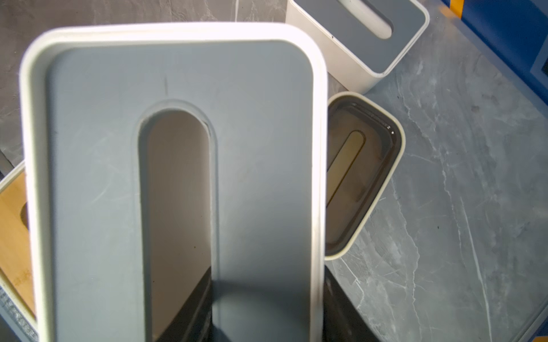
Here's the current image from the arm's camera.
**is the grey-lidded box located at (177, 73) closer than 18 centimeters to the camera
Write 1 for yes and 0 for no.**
1

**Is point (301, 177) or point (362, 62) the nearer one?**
point (301, 177)

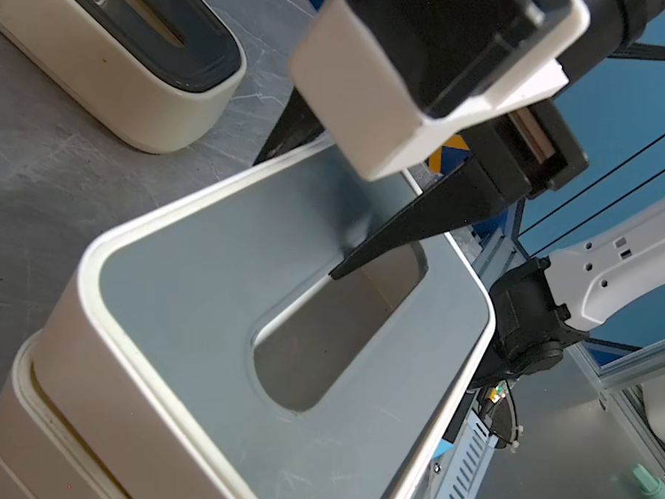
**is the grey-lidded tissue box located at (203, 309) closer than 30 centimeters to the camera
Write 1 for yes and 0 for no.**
1

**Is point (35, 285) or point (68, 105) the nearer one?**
point (35, 285)

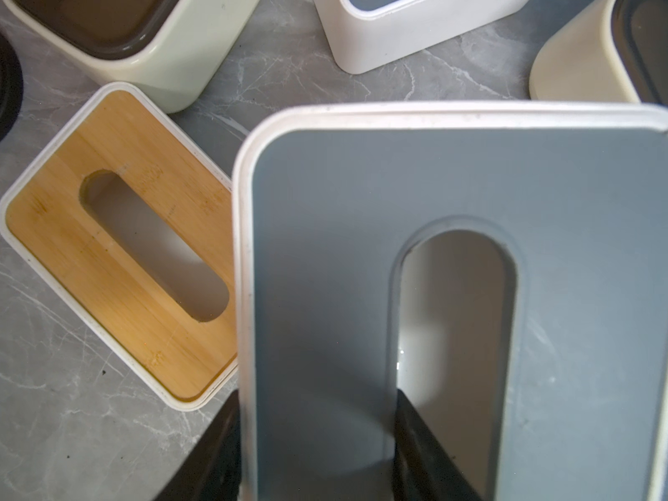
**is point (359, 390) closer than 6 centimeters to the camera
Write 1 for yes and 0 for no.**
0

